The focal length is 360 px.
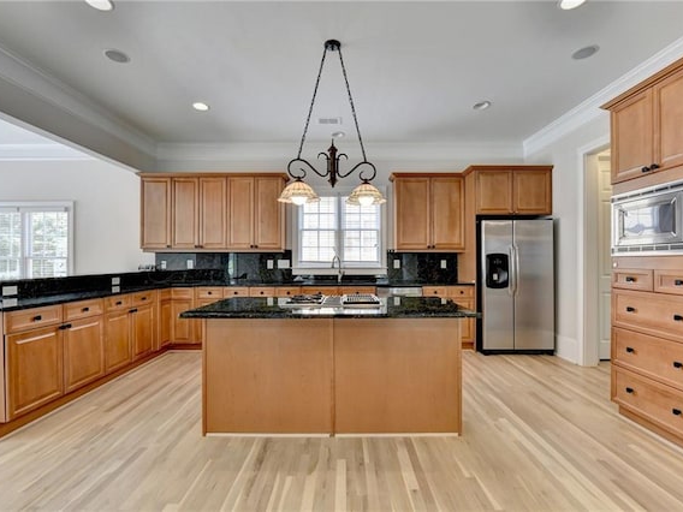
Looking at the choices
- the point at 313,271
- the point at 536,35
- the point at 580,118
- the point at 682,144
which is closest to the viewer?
the point at 682,144

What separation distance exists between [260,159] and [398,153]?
2058 mm

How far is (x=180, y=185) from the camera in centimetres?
506

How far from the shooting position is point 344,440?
2.44 m

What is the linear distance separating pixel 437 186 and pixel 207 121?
3.11m

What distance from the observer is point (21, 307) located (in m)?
2.65

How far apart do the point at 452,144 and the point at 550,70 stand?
7.01 ft

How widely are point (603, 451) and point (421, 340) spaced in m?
1.30

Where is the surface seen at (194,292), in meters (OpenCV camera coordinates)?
(-1.92, 0.48, 4.79)

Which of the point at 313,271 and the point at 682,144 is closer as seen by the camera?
the point at 682,144

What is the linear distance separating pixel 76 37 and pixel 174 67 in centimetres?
68

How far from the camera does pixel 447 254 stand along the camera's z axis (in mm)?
5377

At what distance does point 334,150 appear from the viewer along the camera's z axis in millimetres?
2629

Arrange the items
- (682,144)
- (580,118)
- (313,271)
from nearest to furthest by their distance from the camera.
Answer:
(682,144) → (580,118) → (313,271)

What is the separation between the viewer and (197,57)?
9.80ft

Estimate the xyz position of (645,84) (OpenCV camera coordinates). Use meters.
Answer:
(2.10, -1.18, 2.46)

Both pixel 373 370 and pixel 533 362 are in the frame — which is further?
pixel 533 362

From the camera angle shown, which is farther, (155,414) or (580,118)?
(580,118)

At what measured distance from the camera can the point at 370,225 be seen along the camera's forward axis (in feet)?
17.8

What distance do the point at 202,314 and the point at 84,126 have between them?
3048 mm

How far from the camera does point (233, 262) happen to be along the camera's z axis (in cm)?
541

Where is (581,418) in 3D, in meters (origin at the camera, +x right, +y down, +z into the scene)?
(1.82, 1.24, 2.71)

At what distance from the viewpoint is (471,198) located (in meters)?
4.75
